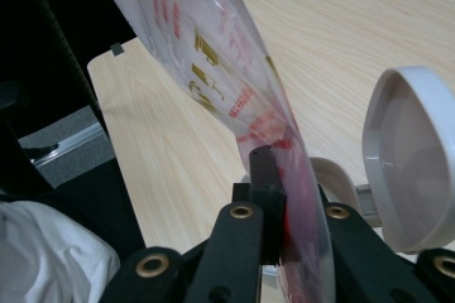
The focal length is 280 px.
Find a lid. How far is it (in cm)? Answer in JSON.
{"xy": [426, 162], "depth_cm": 10.6}
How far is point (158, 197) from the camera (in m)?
0.318
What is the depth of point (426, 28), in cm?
39.6
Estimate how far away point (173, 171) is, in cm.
33.6
